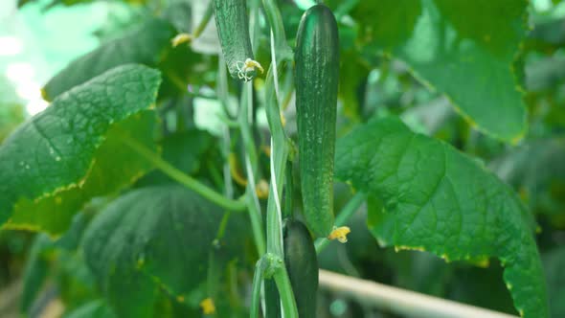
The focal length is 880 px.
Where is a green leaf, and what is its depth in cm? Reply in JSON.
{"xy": [115, 56], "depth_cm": 93.3}
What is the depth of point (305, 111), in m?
0.582
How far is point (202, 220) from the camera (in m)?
0.871
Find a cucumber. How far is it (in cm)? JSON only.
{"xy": [316, 114], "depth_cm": 57.9}
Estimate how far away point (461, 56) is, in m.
0.953
